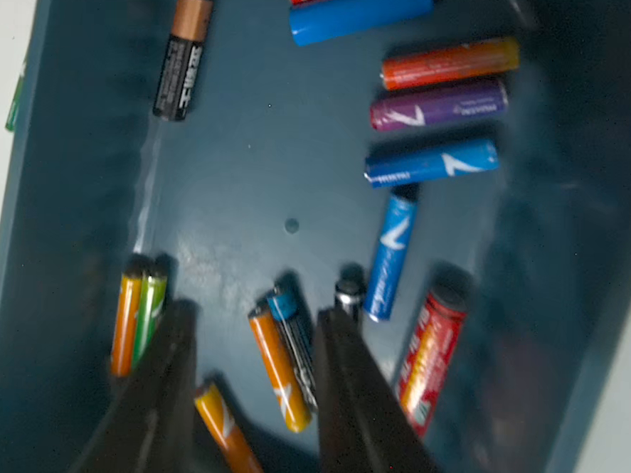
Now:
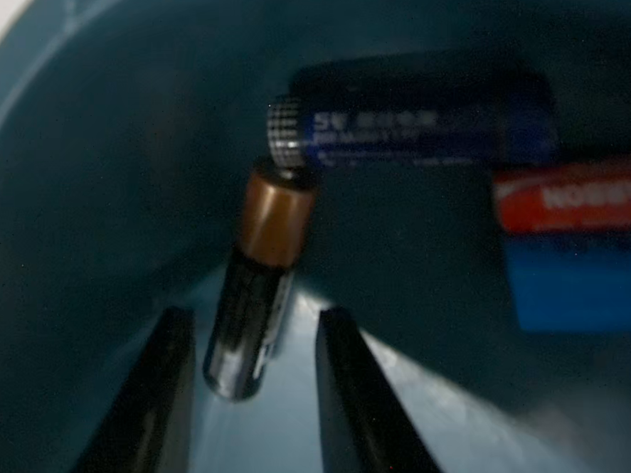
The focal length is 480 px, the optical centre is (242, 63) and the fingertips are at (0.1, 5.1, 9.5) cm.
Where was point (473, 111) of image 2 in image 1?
out of view
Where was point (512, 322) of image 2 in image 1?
[297, 48]
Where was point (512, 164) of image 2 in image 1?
out of view
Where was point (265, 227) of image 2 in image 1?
[186, 20]
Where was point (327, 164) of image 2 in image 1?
out of view
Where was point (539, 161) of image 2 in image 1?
out of view
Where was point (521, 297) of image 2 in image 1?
[296, 29]
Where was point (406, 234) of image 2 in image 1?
[252, 18]
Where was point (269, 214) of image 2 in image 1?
[187, 13]
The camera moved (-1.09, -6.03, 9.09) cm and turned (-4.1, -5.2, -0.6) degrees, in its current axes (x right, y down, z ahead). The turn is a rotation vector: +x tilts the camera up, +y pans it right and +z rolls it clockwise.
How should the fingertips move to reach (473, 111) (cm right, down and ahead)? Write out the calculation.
Same point in image 1: out of view, so can't triangulate
Depth by eye ≈ 7.8 cm
Right of the camera = (x - centre x) * depth / focal length = (473 - 242) * 7.8 / 480 = 3.8 cm
Down from the camera = (y - centre y) * depth / focal length = (111 - 63) * 7.8 / 480 = 0.8 cm
From the fingertips = (right, down, depth) - fingertips = (3.8, 0.8, 7.8) - (0.1, 5.1, 9.5) = (3.7, -4.3, -1.7) cm
Between the fingers? no
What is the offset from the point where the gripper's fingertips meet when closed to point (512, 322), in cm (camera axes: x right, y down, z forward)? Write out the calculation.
Same point in image 1: (297, 48)
Lens distortion: small
With the camera's turn undone = (297, 48) rotated by (4.1, 5.2, 0.6) degrees = (342, 14)
Disparity in y = 14 - 322 = -308 px
Pixels from centre = 14 - 63 = -49 px
Depth = (focal length * move down - pixels from centre * move ahead) / disparity = (480 * (-6.03) - (-49) * 9.09) / (-308) = (-2894.4 - (-445.41)) / (-308) = -2448.99 / (-308) = 8.0 cm
Right of the camera ≈ 4.5 cm
Down from the camera ≈ 4.0 cm
From the fingertips = (right, down, depth) - fingertips = (4.5, 4.0, 8.0) - (0.1, 5.1, 9.5) = (4.4, -1.1, -1.5) cm
Between the fingers? maybe
